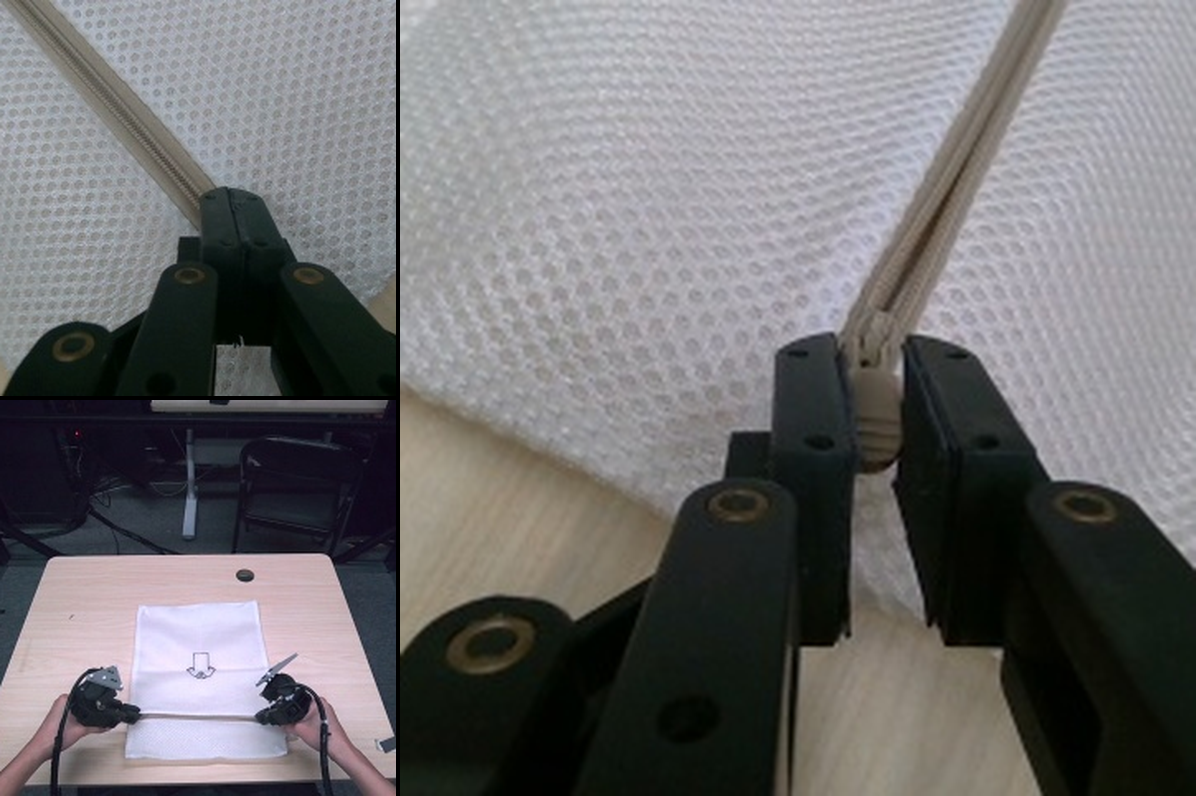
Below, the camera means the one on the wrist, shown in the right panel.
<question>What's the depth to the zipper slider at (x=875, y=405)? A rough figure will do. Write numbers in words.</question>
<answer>eleven centimetres</answer>
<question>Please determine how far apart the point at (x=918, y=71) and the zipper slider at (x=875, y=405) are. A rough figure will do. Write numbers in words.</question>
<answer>eleven centimetres</answer>
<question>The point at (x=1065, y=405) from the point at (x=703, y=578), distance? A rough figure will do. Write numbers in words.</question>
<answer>eleven centimetres</answer>
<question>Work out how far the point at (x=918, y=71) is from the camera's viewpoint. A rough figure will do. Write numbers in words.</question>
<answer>seventeen centimetres</answer>
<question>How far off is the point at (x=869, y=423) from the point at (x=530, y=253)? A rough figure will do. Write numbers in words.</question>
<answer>seven centimetres</answer>
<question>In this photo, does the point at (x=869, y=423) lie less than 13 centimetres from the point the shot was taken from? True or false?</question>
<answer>true</answer>
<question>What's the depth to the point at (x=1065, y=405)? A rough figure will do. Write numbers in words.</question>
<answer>fifteen centimetres</answer>
